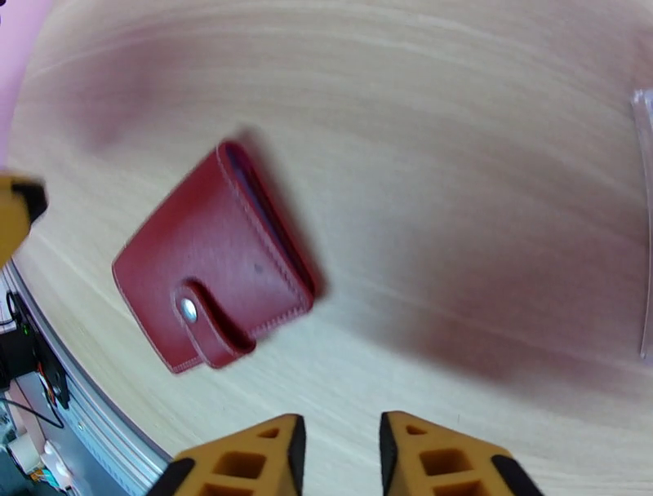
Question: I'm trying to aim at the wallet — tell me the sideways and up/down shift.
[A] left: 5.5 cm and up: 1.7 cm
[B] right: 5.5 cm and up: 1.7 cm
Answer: A

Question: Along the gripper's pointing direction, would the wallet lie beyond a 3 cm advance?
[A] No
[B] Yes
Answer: B

